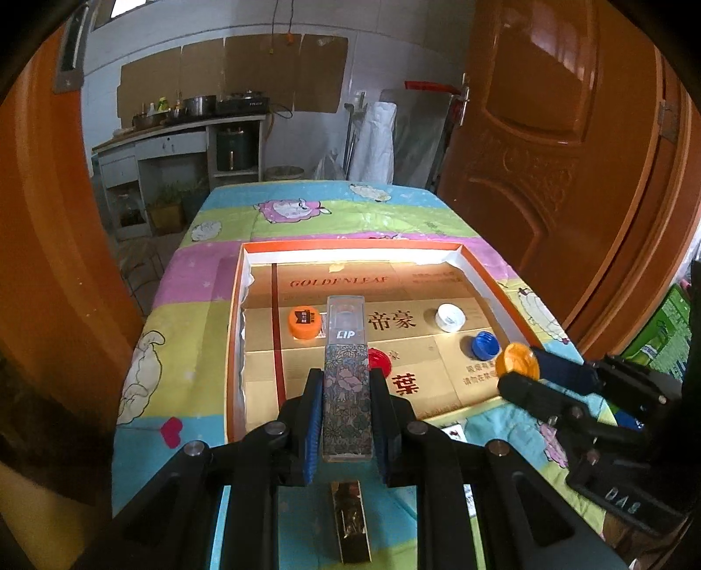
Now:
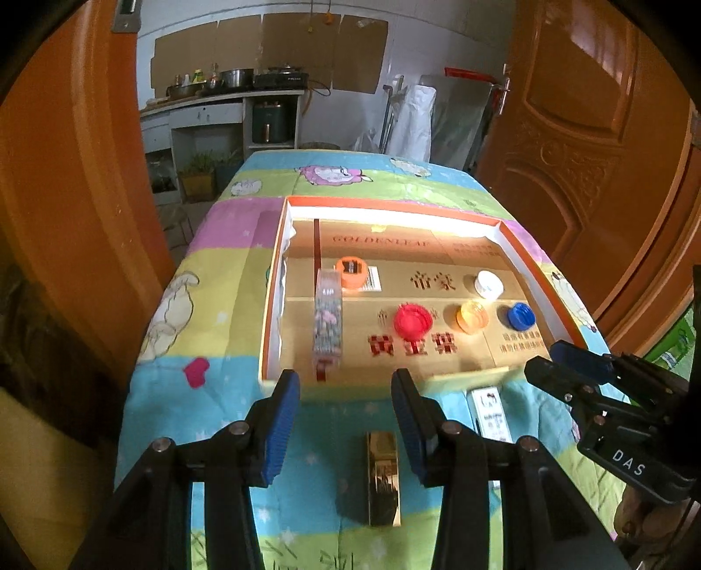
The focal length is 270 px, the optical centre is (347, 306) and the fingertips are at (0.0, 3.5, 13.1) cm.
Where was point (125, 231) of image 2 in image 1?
[89, 302]
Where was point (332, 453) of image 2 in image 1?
[301, 502]
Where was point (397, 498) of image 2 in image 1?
[365, 539]
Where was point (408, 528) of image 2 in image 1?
[381, 562]
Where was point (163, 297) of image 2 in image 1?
[133, 358]
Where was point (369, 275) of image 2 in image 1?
[322, 323]
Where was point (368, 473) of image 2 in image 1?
[335, 519]
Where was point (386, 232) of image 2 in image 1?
[344, 270]
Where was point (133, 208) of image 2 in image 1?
[94, 273]
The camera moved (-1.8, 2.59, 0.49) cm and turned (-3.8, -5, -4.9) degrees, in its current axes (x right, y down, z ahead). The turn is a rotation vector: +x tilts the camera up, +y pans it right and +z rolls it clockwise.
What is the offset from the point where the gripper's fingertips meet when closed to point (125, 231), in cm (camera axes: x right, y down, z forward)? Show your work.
Match in image 1: (89, 302)
Lens distortion: too large to triangulate
Estimated depth ≈ 14.9 cm
Right of the camera ≈ -17.2 cm
Down from the camera ≈ -5.8 cm
From the fingertips = (right, down, depth) − fingertips = (-17.2, -5.8, 14.9) − (0.0, 3.5, 13.1) = (-17.2, -9.3, 1.8) cm
Between the fingers? no
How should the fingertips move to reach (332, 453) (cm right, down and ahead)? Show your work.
Match in image 1: (301, 502)
Lens distortion: too large to triangulate
Estimated depth ≈ 14.9 cm
Right of the camera ≈ -0.9 cm
Down from the camera ≈ 9.1 cm
From the fingertips = (right, down, depth) − fingertips = (-0.9, 9.1, 14.9) − (0.0, 3.5, 13.1) = (-0.9, 5.6, 1.8) cm
Between the fingers? no
